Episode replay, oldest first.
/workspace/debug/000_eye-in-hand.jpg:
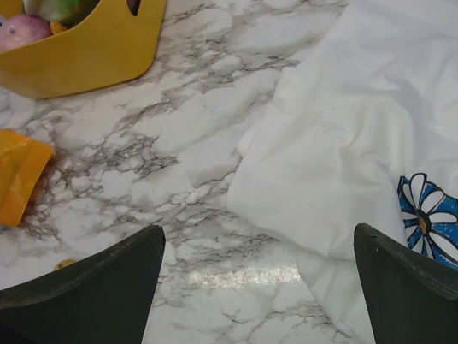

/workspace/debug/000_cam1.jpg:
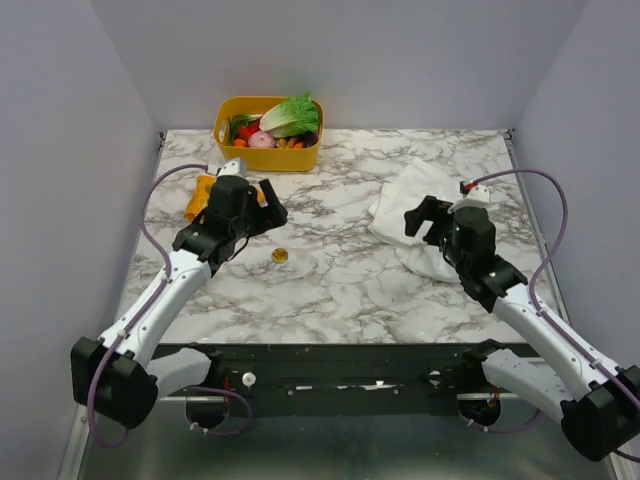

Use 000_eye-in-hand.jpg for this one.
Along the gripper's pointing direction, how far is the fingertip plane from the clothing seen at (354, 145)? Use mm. 140 millimeters.
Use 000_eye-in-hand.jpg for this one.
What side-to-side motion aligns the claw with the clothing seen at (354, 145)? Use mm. Right by 81 millimeters.
